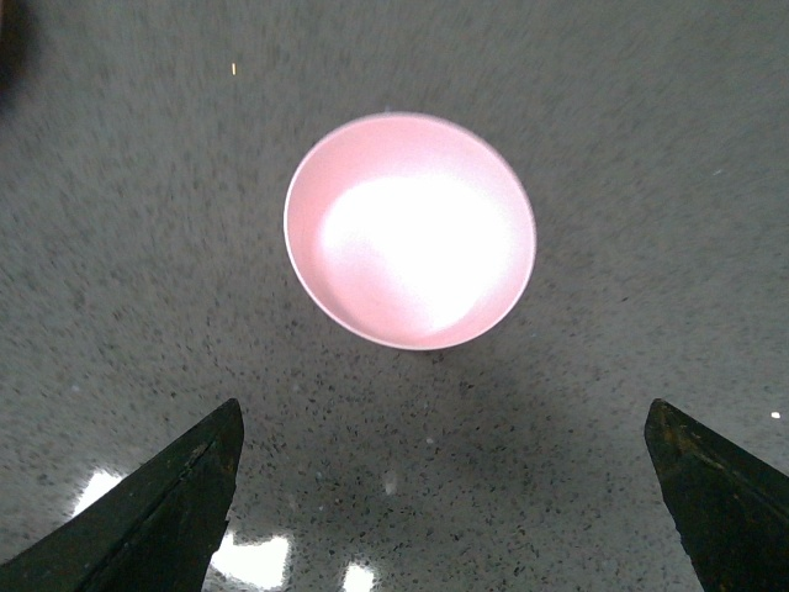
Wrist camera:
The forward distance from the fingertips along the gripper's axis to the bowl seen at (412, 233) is 18.0 cm.
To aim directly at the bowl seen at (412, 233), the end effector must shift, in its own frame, down.
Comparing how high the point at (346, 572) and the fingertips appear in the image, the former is lower.
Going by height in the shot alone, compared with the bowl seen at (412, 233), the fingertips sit lower.
